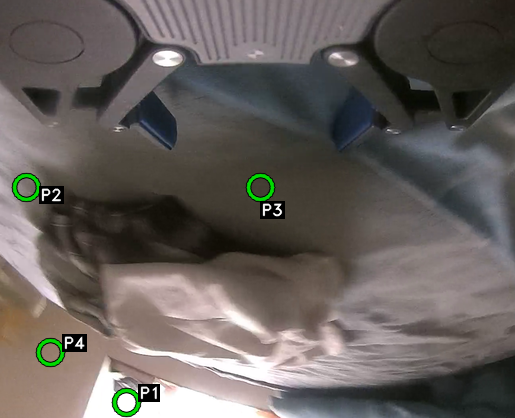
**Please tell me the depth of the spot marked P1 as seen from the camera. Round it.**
The z-distance from the camera to the spot marked P1 is 184 cm.

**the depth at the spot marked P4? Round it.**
From the look of it, the spot marked P4 is 152 cm from the camera.

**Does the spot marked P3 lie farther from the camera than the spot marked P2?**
No

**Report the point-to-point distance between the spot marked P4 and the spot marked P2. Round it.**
Measured point to point, the spot marked P4 and the spot marked P2 are 198 cm apart.

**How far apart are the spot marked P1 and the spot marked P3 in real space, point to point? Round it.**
The distance separating the spot marked P1 and the spot marked P3 is roughly 250 cm.

